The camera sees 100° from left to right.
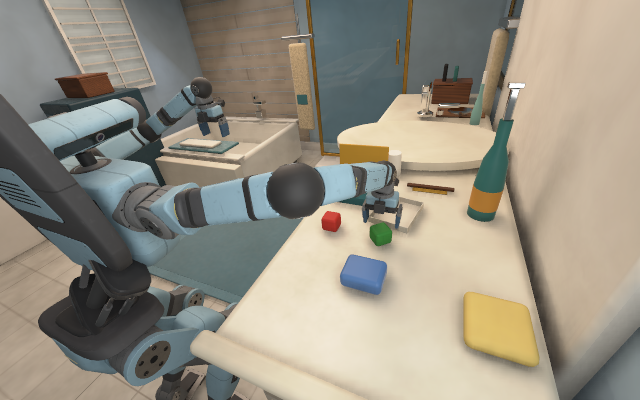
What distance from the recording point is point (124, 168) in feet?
2.415

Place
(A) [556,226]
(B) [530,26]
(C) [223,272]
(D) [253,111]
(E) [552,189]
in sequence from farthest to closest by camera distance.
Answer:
1. (D) [253,111]
2. (C) [223,272]
3. (B) [530,26]
4. (E) [552,189]
5. (A) [556,226]

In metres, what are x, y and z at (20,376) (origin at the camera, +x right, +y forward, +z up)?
(-1.776, 1.595, -1.047)

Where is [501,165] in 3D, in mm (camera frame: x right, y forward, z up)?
(571, 847, 109)

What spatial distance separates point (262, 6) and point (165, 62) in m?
1.519

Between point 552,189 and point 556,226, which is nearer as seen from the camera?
point 556,226

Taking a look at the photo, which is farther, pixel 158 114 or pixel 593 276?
pixel 158 114

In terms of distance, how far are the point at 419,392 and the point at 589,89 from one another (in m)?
0.803

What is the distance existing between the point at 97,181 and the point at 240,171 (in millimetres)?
2061

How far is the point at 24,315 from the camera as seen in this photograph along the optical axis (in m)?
1.974

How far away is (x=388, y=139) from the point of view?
161.7cm

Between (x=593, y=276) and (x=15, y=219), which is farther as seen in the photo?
(x=15, y=219)

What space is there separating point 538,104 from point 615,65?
0.489 m

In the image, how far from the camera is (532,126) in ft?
3.382

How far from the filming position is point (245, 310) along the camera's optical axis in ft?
2.438

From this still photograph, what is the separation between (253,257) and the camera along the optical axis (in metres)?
2.217

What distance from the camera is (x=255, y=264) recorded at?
2.148 meters

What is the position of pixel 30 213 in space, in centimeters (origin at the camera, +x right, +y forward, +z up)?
(-77.2, 71.8, -3.6)

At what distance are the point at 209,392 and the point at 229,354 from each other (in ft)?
2.712

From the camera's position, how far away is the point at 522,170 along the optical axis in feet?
3.506

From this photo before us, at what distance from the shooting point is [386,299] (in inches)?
28.73

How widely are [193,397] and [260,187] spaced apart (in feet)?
5.001

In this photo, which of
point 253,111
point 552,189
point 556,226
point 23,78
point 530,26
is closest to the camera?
point 556,226
